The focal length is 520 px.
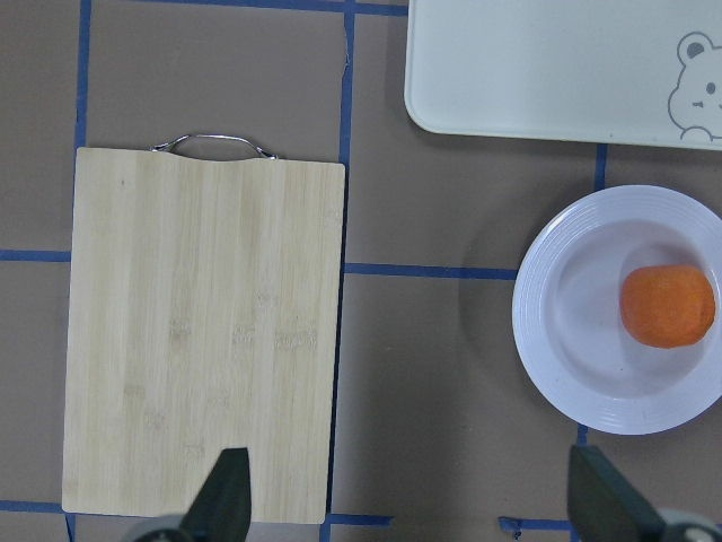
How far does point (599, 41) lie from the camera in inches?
19.02

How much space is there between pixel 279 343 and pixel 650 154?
0.388 metres

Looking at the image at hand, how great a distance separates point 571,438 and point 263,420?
29.2cm

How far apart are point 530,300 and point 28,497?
19.59 inches

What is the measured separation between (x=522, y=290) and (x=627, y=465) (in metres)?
0.210

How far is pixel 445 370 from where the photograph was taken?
494mm

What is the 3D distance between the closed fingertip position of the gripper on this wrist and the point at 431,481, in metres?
0.369

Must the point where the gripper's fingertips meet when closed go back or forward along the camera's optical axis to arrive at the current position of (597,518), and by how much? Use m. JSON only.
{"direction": "back", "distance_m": 0.032}

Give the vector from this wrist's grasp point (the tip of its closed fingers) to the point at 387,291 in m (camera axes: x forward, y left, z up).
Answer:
(0.329, -0.010, 0.040)

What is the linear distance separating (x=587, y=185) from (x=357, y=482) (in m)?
0.354

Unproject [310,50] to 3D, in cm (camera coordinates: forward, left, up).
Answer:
(47.8, 4.9, 20.3)

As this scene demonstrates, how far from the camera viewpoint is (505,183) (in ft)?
1.601

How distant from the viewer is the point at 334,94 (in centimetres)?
48.0

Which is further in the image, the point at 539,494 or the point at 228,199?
the point at 539,494

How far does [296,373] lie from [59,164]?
287 millimetres

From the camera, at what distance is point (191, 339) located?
0.470 m

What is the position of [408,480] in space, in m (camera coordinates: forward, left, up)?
(0.497, -0.043, -0.197)

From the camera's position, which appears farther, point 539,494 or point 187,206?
point 539,494

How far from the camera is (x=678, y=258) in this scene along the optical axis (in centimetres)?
47.9

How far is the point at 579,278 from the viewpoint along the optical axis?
48.5cm

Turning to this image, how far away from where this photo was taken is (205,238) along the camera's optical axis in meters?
0.466

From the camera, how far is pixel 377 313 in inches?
19.27

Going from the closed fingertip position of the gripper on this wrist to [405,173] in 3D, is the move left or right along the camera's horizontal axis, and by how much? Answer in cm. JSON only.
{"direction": "right", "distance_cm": 2.6}

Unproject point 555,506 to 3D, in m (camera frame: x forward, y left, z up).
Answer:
(0.503, -0.184, -0.224)
